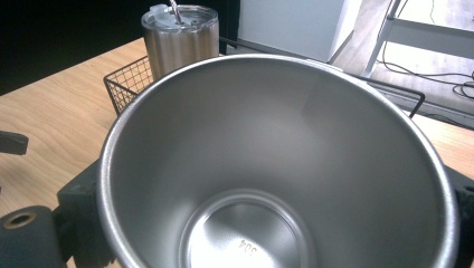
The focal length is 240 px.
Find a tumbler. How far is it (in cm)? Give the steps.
Position in the image: (180, 38)
Edges: (146, 44), (218, 26)
Apparent size = √((218 − 146)² + (44 − 26)²) = 74 px
True size ≈ 8.3 cm
Depth = focal length × true size ÷ apparent size = 240 × 8.3 ÷ 74 = 26.9 cm
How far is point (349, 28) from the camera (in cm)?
197.0
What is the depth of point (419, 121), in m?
0.405
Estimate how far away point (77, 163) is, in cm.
32.8
